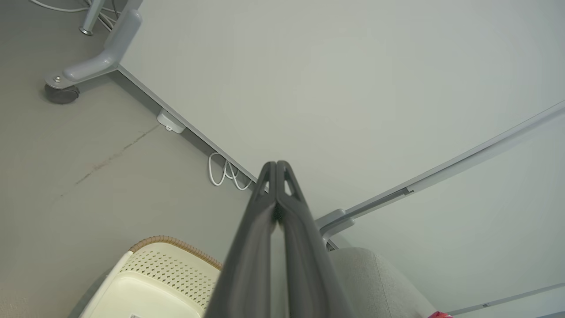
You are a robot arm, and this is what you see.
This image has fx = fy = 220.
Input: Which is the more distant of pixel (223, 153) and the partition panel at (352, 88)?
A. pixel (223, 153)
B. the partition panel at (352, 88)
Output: A
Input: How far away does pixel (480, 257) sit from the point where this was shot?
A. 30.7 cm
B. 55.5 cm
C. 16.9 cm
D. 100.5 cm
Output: D
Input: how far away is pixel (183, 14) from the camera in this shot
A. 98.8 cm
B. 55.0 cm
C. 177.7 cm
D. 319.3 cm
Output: B
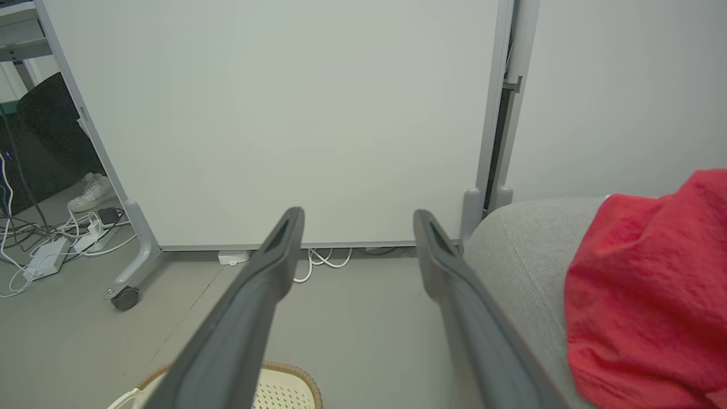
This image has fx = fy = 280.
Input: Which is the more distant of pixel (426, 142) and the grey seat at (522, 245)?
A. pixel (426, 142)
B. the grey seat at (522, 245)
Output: A
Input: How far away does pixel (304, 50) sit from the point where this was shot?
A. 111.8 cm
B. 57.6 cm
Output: B
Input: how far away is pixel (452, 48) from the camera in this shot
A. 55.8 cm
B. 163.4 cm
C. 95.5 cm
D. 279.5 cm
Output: A
